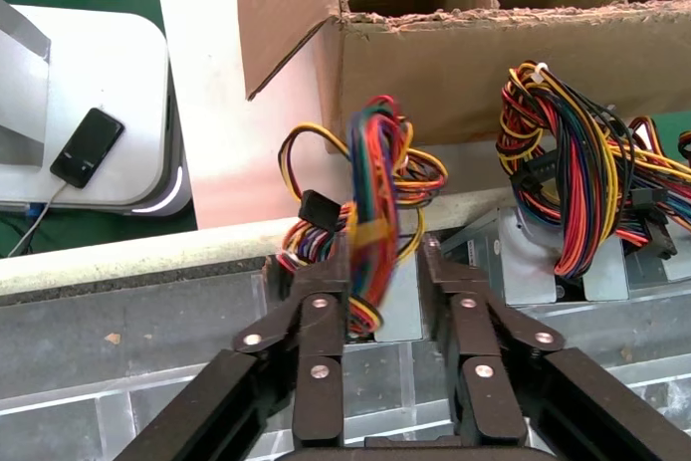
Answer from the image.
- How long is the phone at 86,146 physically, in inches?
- about 6 inches
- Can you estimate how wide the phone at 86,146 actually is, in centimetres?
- about 8 centimetres
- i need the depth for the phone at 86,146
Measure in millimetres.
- about 907 millimetres
